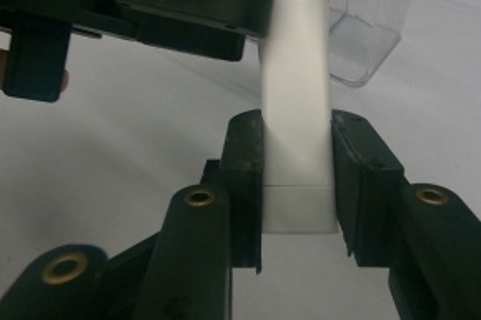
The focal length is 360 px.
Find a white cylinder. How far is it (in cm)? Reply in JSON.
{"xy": [300, 202], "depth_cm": 8.3}
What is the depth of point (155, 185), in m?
0.191
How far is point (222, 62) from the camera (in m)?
0.241
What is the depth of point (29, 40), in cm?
12.1
